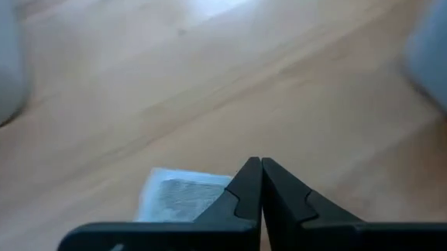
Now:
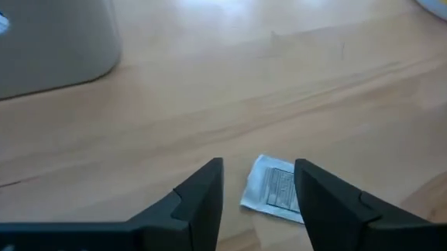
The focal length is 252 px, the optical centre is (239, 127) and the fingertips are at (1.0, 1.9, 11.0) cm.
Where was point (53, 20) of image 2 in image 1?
out of view
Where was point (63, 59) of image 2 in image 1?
out of view
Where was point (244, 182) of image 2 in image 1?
[137, 202]
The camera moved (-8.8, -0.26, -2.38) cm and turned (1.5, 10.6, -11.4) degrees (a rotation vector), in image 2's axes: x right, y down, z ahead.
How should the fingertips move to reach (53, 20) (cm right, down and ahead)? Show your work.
Match in image 1: out of view, so can't triangulate
Estimated depth: about 11.6 cm
Right of the camera: about -8.7 cm
Down from the camera: about -5.0 cm
From the fingertips = (right, down, depth) - fingertips = (-8.7, -5.0, 11.6) - (1.0, 1.9, 11.0) = (-9.7, -6.9, 0.6) cm
Would the fingertips close on that exact spot? no
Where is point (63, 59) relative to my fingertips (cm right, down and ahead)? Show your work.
Match in image 1: out of view, so can't triangulate
Estimated depth: about 13.5 cm
Right of the camera: about -9.6 cm
Down from the camera: about -3.7 cm
From the fingertips = (right, down, depth) - fingertips = (-9.6, -3.7, 13.5) - (1.0, 1.9, 11.0) = (-10.6, -5.6, 2.5) cm
Would the fingertips close on that exact spot? no
